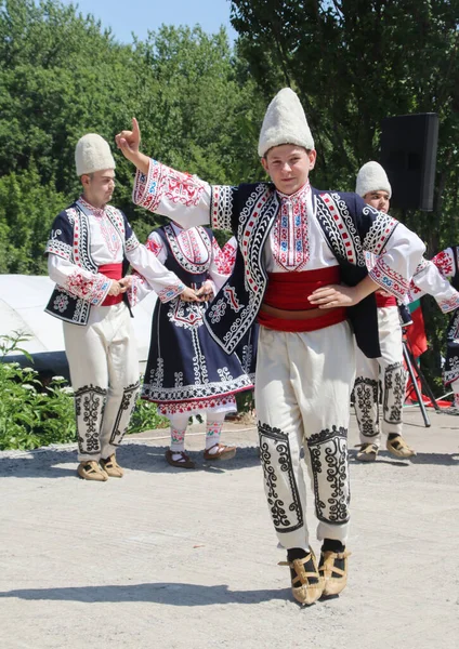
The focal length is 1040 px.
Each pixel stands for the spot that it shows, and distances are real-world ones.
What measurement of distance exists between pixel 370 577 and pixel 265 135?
6.29ft

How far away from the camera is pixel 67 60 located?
1896 inches

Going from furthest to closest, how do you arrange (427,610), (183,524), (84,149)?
1. (84,149)
2. (183,524)
3. (427,610)

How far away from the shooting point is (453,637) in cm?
368

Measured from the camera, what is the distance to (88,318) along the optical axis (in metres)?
6.81

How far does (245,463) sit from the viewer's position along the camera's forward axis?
24.8ft

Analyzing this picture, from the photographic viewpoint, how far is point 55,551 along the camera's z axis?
5.02 metres

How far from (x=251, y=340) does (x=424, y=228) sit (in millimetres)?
5501

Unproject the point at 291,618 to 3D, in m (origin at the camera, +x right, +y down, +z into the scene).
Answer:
(0.24, 1.11, 3.94)

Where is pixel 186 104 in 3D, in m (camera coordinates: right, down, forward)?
(-1.74, -8.98, 42.44)

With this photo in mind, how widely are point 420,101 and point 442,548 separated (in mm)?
8194

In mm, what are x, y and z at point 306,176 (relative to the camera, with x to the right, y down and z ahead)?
(322, -615, 4332)

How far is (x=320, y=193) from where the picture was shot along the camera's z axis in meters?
4.30

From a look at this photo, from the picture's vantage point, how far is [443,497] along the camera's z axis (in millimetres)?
6270

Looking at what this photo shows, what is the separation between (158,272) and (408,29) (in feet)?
19.7

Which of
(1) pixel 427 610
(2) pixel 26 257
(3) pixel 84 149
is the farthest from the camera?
(2) pixel 26 257

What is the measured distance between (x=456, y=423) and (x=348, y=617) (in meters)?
6.21

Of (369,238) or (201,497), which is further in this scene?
(201,497)

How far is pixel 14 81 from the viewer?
142 feet

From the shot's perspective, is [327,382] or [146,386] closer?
[327,382]

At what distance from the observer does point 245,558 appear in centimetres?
479

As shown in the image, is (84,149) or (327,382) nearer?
(327,382)

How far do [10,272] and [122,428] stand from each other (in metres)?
22.9
